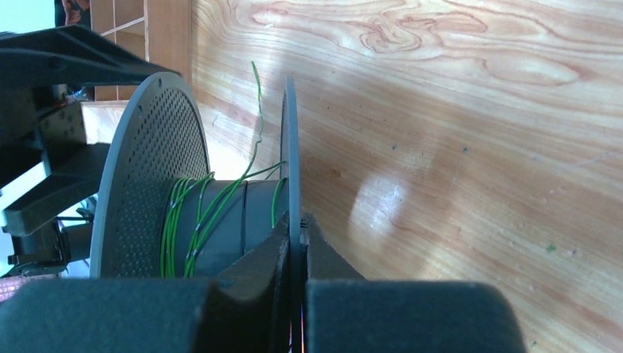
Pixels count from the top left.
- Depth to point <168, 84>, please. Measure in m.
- 0.167 metres
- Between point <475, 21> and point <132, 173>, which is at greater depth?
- point <475, 21>
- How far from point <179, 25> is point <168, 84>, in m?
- 0.248 metres
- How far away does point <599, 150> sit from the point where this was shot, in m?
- 0.157 metres
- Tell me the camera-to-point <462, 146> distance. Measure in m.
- 0.198 metres
